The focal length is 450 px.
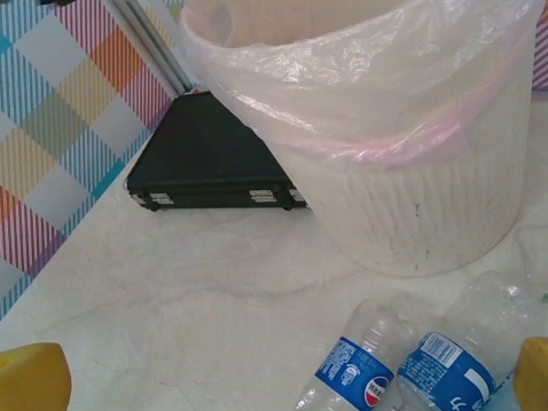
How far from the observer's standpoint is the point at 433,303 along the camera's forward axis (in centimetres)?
43.6

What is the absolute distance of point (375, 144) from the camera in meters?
0.291

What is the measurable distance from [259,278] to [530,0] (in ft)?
1.319

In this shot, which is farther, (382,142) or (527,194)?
(527,194)

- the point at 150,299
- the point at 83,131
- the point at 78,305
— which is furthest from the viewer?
the point at 83,131

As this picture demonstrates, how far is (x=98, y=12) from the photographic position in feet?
2.597

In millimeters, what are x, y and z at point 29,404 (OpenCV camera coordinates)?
(-44, 36, 82)

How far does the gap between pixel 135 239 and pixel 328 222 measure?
355mm

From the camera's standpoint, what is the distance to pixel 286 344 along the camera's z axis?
0.474 m

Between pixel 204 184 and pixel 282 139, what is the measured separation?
0.291m

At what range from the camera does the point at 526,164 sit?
0.487 m

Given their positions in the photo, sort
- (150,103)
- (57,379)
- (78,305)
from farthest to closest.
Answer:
(150,103), (78,305), (57,379)

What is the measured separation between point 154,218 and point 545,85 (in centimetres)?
57.0

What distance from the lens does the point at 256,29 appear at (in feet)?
1.425

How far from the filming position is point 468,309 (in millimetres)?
377

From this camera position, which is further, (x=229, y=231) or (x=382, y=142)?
(x=229, y=231)

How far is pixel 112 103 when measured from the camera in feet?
2.779

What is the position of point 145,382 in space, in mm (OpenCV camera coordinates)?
(-146, 201, 515)

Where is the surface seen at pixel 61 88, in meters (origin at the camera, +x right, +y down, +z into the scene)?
(-0.361, -0.199, 0.764)

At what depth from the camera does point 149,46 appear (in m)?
0.868

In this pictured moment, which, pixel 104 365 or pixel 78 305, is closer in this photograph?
pixel 104 365

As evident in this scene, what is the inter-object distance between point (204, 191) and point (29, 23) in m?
0.410

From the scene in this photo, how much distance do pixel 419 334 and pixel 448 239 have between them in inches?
3.78
